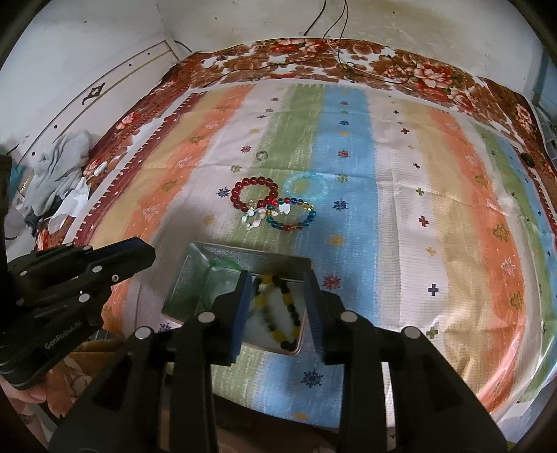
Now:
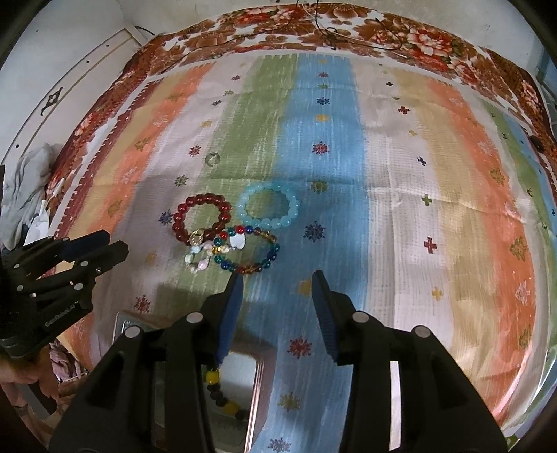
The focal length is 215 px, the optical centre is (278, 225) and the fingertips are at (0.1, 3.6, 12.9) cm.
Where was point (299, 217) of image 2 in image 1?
[329, 196]
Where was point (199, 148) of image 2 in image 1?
[250, 148]
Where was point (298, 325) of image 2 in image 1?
[329, 265]
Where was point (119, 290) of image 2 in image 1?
[173, 244]
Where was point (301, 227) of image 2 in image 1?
[331, 201]
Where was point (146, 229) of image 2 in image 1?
[203, 200]
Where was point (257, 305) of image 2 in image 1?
[298, 251]
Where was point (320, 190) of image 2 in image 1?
[343, 181]
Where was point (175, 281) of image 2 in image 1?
[230, 236]
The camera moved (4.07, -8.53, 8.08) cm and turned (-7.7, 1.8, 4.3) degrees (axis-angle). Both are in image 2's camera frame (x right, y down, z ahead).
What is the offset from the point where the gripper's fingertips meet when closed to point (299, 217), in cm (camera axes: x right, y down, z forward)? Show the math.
In image 1: (329, 196)
Lens distortion: small
Corrected for the turn = (329, 196) rotated by (7.7, -1.8, -4.3) degrees = (320, 163)
Parallax in y = 163 - 217 = -54 px
Pixels from centre = 163 - 225 = -62 px
Depth = (focal length * move down - pixels from centre * move ahead) / parallax = (215 * (-8.53) - (-62) * 8.08) / (-54) = (-1833.95 - (-500.96)) / (-54) = -1332.99 / (-54) = 24.7 cm
Right of the camera = (x - centre x) * depth / focal length = (299 - 278) * 24.7 / 215 = 2.4 cm
Down from the camera = (y - centre y) * depth / focal length = (217 - 225) * 24.7 / 215 = -0.9 cm
Offset = (right, down, depth) - fingertips = (2.4, -0.9, 24.7) - (0.1, 3.6, 12.9) = (2.3, -4.5, 11.8) cm
Is that point where the fingertips would close? no
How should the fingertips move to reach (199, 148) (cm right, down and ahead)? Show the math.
In image 1: (250, 148)
Lens distortion: too large to triangulate
Depth ~ 30.3 cm
Right of the camera ~ -12.3 cm
Down from the camera ~ -12.0 cm
Offset = (right, down, depth) - fingertips = (-12.3, -12.0, 30.3) - (0.1, 3.6, 12.9) = (-12.4, -15.6, 17.4) cm
Is that point where the fingertips would close? no
